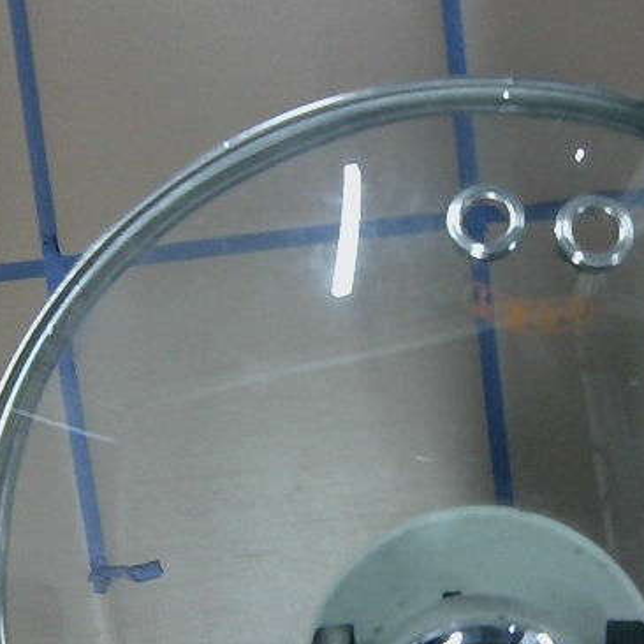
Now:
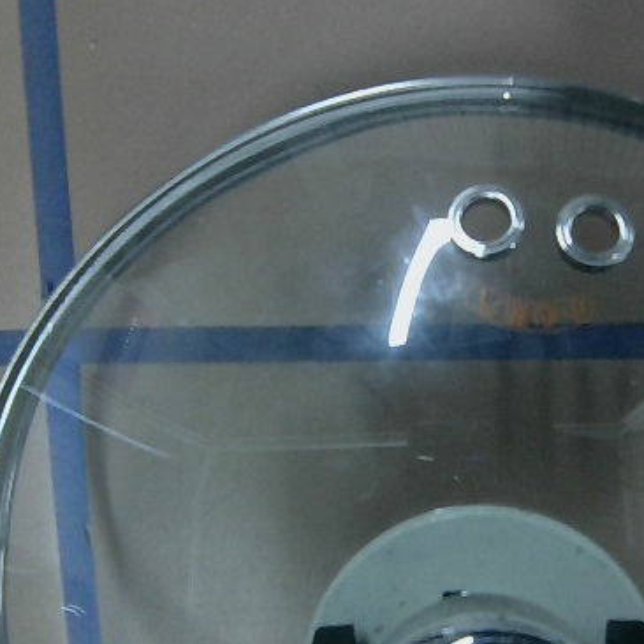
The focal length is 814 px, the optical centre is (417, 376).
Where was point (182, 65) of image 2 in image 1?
[101, 121]
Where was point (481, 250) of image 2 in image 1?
moved
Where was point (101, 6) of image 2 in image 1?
[61, 98]
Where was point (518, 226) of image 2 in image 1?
moved
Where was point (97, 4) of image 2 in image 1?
[60, 97]
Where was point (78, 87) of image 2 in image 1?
[53, 136]
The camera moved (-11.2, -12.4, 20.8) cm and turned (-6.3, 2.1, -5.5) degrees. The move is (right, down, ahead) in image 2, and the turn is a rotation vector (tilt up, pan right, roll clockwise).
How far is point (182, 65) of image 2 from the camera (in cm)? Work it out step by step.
Match in image 1: (101, 121)
Lens distortion: small
With the camera's turn undone = (101, 121) rotated by (6.3, -2.1, 5.5) degrees = (83, -19)
Disparity in x = 83 - 182 = -99 px
Pixels from centre = 83 - 417 = -334 px
Depth = (focal length × move right - pixels from centre × move ahead) / disparity = (814 × (-11.2) - (-334) × 20.8) / (-99) = (-9116.8 - (-6947.2)) / (-99) = -2169.6 / (-99) = 21.9 cm
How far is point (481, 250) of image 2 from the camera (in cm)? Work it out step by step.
Match in image 1: it moved, so can't triangulate
Depth by eye ≈ 21.6 cm
